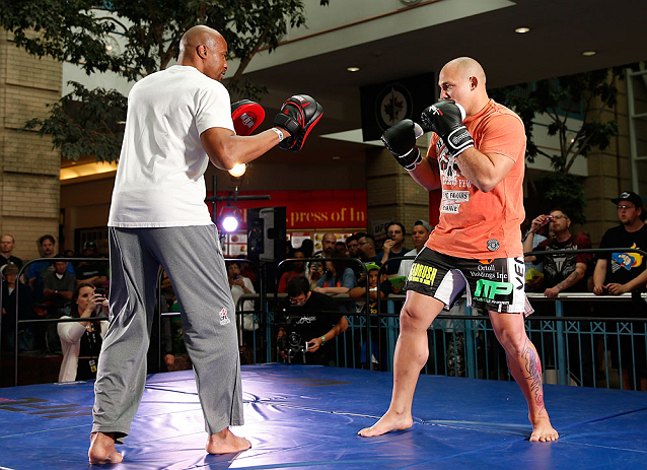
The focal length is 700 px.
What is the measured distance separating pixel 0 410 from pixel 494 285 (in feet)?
9.09

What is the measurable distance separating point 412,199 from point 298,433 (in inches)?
468

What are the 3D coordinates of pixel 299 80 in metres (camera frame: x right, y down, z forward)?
(-0.37, -2.37, 10.79)

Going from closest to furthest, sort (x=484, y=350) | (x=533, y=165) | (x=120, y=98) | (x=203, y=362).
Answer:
(x=203, y=362) → (x=484, y=350) → (x=120, y=98) → (x=533, y=165)

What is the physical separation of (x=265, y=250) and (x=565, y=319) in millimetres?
4497

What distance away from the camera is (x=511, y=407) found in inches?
147

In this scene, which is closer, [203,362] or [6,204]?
[203,362]

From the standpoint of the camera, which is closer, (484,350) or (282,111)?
(282,111)

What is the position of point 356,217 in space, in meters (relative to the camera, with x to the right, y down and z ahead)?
(0.81, -0.42, 17.16)

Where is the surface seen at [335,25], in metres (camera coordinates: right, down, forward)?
(0.15, -2.74, 9.20)

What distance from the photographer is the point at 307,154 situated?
1669 centimetres

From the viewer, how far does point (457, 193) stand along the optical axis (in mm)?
3012

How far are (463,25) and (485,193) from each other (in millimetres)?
5759

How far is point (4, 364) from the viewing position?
8.27 metres

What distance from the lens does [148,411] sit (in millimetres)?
3783

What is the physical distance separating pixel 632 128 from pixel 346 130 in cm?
1332

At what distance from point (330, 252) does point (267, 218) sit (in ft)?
3.79

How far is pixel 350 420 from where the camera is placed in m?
3.40

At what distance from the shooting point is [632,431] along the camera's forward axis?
10.2 feet

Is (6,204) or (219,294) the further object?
(6,204)

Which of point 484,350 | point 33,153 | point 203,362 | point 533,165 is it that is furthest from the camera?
point 533,165

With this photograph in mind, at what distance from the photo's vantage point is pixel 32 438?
3.11m

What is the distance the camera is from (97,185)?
18047mm
